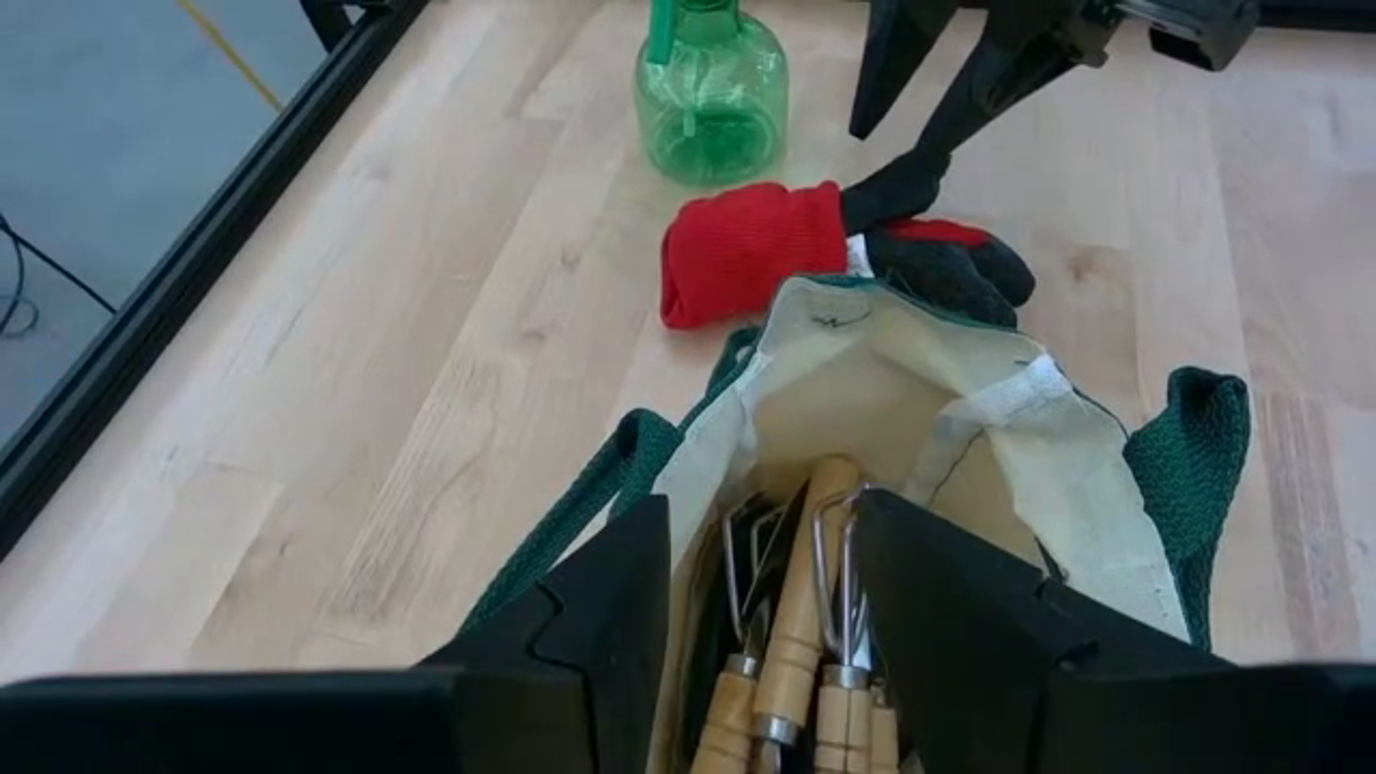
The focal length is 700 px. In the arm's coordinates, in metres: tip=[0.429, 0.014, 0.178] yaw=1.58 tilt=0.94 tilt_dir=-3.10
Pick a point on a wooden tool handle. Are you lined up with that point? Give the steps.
Wooden tool handle: pixel (796, 635)
Going straight down, the gripper lands at: (749, 682)
Error right in the image ≈ 0.014 m
Error up in the image ≈ 0.011 m
Image right, in the arm's axes = (cos(yaw), sin(yaw)) = (cos(1.58), sin(1.58)) = (-0.009, 1.000)
Image up, in the arm's axes = (-sin(yaw), cos(yaw)) = (-1.000, -0.009)
Move = error right × image right + error up × image up = 0.014 × (-0.009, 1.000) + 0.011 × (-1.000, -0.009) = (-0.011, 0.014) m
Goal = tip + move = (0.429, 0.014) + (-0.011, 0.014) = (0.418, 0.028) m
Length of the move = √((-0.011)² + 0.014²) = 0.018 m
Lined up (within 0.02 m)? 0.018 < 0.02, so yes
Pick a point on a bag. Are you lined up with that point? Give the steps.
Bag: pixel (876, 379)
Going straight down, the gripper lands at: (749, 682)
Error right in the image ≈ 0.039 m
Error up in the image ≈ 0.069 m
Image right, in the arm's axes = (cos(yaw), sin(yaw)) = (cos(1.58), sin(1.58)) = (-0.009, 1.000)
Image up, in the arm's axes = (-sin(yaw), cos(yaw)) = (-1.000, -0.009)
Move = error right × image right + error up × image up = 0.039 × (-0.009, 1.000) + 0.069 × (-1.000, -0.009) = (-0.069, 0.038) m
Goal = tip + move = (0.429, 0.014) + (-0.069, 0.038) = (0.360, 0.052) m
Length of the move = √((-0.069)² + 0.038²) = 0.079 m
Lined up (within 0.02 m)? 0.079 ≥ 0.02, so no
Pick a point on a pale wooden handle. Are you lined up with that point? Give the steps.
Pale wooden handle: pixel (843, 701)
Going straight down, the gripper lands at: (749, 682)
Error right in the image ≈ 0.028 m
Error up in the image ≈ -0.006 m
Image right, in the arm's axes = (cos(yaw), sin(yaw)) = (cos(1.58), sin(1.58)) = (-0.009, 1.000)
Image up, in the arm's axes = (-sin(yaw), cos(yaw)) = (-1.000, -0.009)
Move = error right × image right + error up × image up = 0.028 × (-0.009, 1.000) + (-0.006) × (-1.000, -0.009) = (0.006, 0.028) m
Goal = tip + move = (0.429, 0.014) + (0.006, 0.028) = (0.435, 0.042) m
Length of the move = √(0.006² + 0.028²) = 0.029 m
Lined up (within 0.02 m)? 0.029 ≥ 0.02, so no
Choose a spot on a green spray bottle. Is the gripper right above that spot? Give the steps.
Green spray bottle: pixel (710, 63)
Going straight down, the gripper lands at: (749, 682)
Error right in the image ≈ -0.006 m
Error up in the image ≈ 0.300 m
Image right, in the arm's axes = (cos(yaw), sin(yaw)) = (cos(1.58), sin(1.58)) = (-0.009, 1.000)
Image up, in the arm's axes = (-sin(yaw), cos(yaw)) = (-1.000, -0.009)
Move = error right × image right + error up × image up = -0.006 × (-0.009, 1.000) + 0.300 × (-1.000, -0.009) = (-0.300, -0.009) m
Goal = tip + move = (0.429, 0.014) + (-0.300, -0.009) = (0.129, 0.005) m
Length of the move = √((-0.300)² + (-0.009)²) = 0.300 m
Lined up (within 0.02 m)? 0.300 ≥ 0.02, so no
